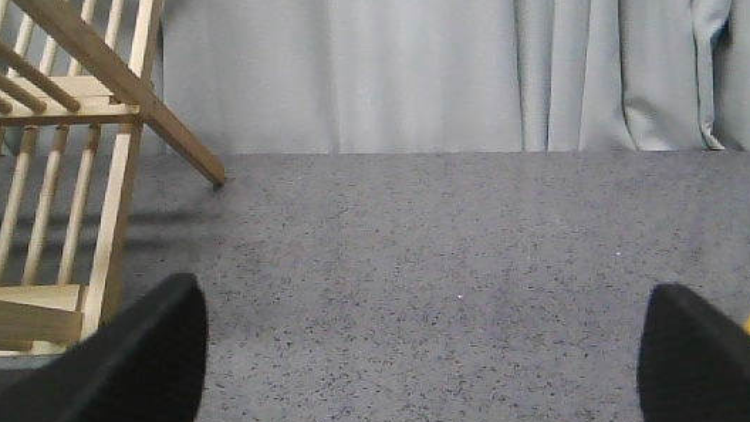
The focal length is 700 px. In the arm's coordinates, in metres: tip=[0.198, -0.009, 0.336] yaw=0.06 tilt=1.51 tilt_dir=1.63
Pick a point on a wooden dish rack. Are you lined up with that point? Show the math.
Wooden dish rack: at (60, 114)
Spot straight below the gripper: below the image
Error right in the image ≈ -0.245 m
Error up in the image ≈ 0.343 m
Image right, in the arm's axes = (cos(yaw), sin(yaw)) = (cos(0.06), sin(0.06)) = (0.998, 0.060)
Image up, in the arm's axes = (-sin(yaw), cos(yaw)) = (-0.060, 0.998)
Move = error right × image right + error up × image up = -0.245 × (0.998, 0.060) + 0.343 × (-0.060, 0.998) = (-0.265, 0.328) m
New position = tip + move = (0.198, -0.009) + (-0.265, 0.328) = (-0.067, 0.319) m
Length of the move = √((-0.265)² + 0.328²) = 0.422 m
Lined up (within 0.02 m)? 0.422 ≥ 0.02, so no
